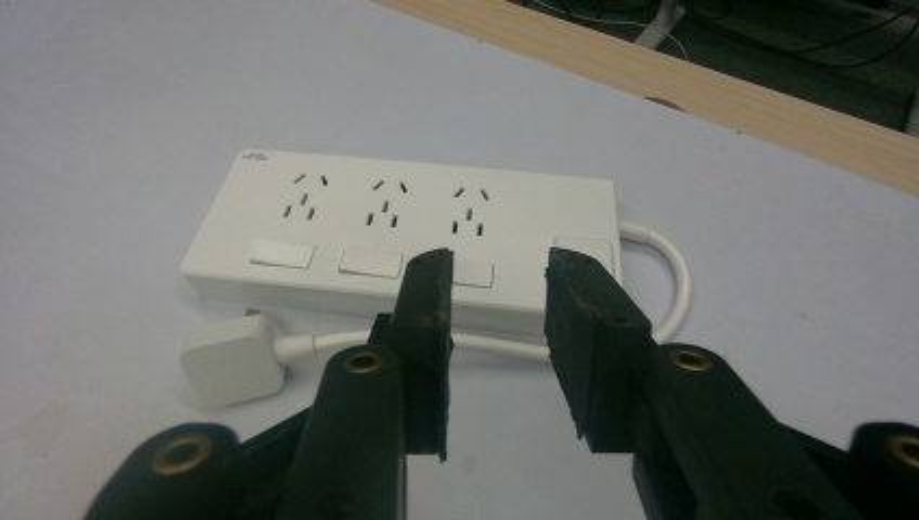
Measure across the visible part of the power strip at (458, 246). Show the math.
Physical size ≈ 20.9 cm
Edge pixels: (206, 221), (618, 262)
Size in pixels = √((618 - 206)² + (262 - 221)²) = 414 px
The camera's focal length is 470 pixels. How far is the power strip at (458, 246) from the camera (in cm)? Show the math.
Distance = focal length · physical size / size in pixels = 470 · 20.9 / 414 = 23.7 cm
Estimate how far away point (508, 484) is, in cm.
19.6
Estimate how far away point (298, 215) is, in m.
0.244
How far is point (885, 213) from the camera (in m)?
0.275
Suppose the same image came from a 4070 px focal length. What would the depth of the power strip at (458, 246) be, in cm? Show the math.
Distance = focal length · physical size / size in pixels = 4070 · 20.9 / 414 = 205.5 cm
